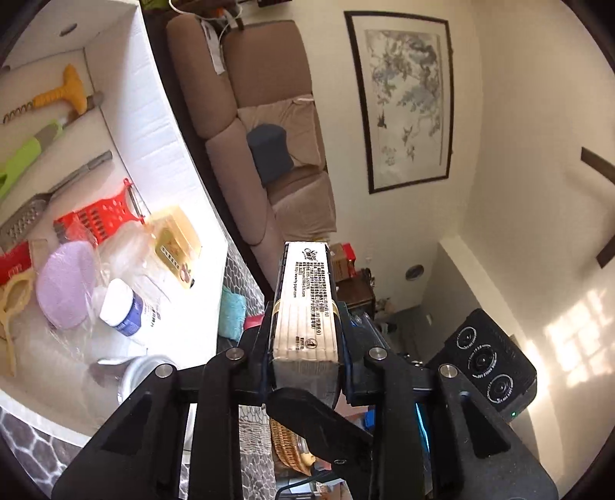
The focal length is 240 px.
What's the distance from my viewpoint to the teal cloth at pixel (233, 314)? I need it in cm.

Approx. 51.0 centimetres.

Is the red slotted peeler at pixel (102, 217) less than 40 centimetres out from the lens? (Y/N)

Y.

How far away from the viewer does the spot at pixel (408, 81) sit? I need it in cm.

Approx. 146.3 centimetres.

